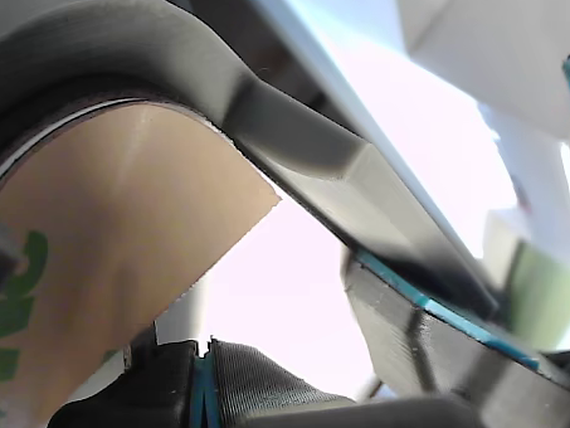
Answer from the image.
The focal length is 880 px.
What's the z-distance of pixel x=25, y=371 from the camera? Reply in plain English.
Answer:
From the viewpoint of this photo, pixel x=25, y=371 is 10.8 centimeters away.
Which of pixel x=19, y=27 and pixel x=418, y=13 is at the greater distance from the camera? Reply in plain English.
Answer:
Comparing how far pixel x=19, y=27 and pixel x=418, y=13 are from the camera, the farther is pixel x=418, y=13.
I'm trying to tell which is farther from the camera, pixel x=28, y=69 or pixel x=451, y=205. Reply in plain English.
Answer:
Between pixel x=28, y=69 and pixel x=451, y=205, the object deeper in the scene is pixel x=451, y=205.
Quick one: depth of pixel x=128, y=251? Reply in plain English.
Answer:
The distance from the camera to pixel x=128, y=251 is 11.2 centimeters.
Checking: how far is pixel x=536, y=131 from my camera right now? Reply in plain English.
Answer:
Pixel x=536, y=131 sits 30.5 centimeters from the camera.
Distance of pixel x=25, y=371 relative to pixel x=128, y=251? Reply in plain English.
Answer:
The 3D distance between pixel x=128, y=251 and pixel x=25, y=371 comes to 2.1 centimeters.
